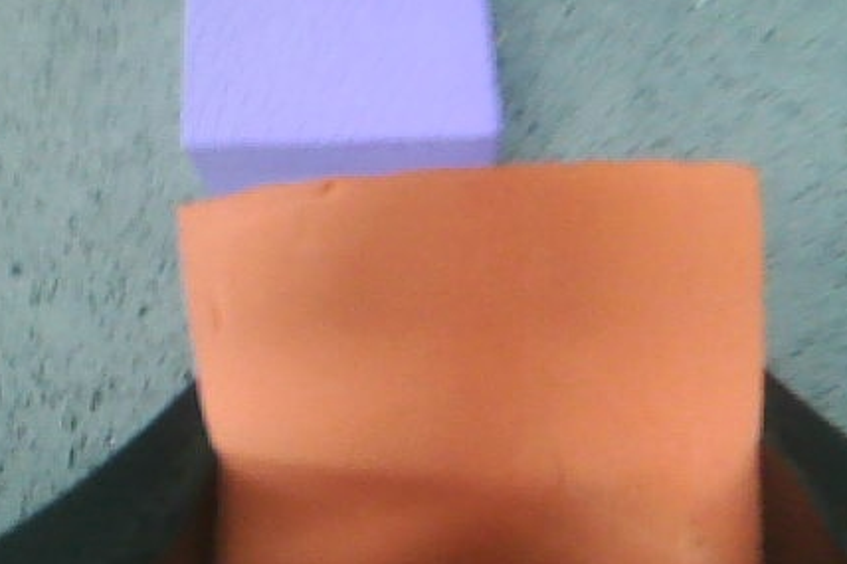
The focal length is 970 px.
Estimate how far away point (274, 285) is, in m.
0.091
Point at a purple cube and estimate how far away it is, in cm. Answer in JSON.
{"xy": [337, 58], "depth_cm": 19.0}
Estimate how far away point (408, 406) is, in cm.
9.0
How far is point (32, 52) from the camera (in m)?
0.253
